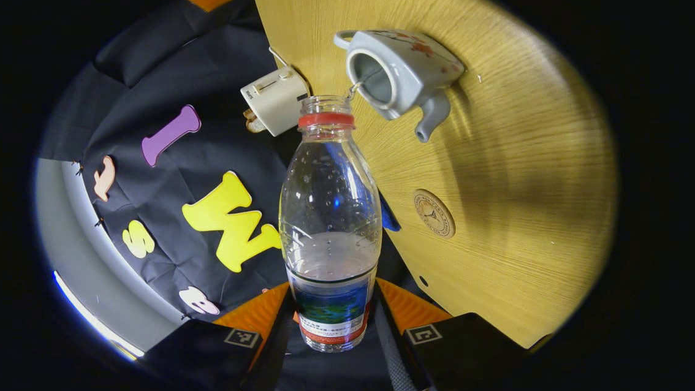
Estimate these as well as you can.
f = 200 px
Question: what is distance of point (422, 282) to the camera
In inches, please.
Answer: approximately 26 in

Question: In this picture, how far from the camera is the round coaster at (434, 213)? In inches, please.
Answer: approximately 13 in

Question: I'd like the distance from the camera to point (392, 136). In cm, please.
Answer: approximately 30 cm

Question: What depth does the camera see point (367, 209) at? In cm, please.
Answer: approximately 9 cm

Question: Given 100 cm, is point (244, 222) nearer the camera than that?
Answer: yep

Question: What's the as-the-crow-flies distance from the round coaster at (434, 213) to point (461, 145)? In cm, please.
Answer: approximately 18 cm

